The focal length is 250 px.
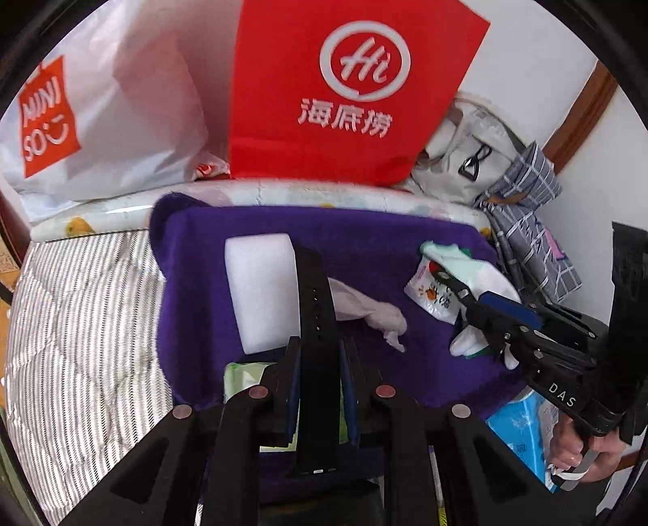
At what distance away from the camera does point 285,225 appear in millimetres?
199

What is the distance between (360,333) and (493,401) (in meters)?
0.14

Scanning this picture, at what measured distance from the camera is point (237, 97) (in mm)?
171

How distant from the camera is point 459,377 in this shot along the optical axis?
200 millimetres

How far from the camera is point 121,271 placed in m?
0.17

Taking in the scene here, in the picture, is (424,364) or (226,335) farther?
(424,364)

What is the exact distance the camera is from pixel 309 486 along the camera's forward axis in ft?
0.36

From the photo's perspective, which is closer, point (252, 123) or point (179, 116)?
point (179, 116)

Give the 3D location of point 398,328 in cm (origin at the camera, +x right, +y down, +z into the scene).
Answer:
(6.1, 3.7, 18.4)

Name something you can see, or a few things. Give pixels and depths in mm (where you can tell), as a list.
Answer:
- blue box [523,437]
- small printed packet [431,295]: 223 mm
- white Miniso bag [101,109]
- crumpled white cloth [373,314]: 187 mm
- red paper bag [348,93]: 182 mm
- white foam block [261,291]: 158 mm

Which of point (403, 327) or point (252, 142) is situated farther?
point (252, 142)

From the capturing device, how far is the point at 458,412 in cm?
6.1

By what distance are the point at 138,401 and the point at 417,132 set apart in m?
0.37

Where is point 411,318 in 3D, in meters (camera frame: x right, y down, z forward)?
(0.084, 0.034, 0.217)

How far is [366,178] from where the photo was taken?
0.28m

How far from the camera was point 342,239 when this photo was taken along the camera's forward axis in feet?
0.74

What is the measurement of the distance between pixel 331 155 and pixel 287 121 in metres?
0.06

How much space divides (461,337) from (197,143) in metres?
0.32
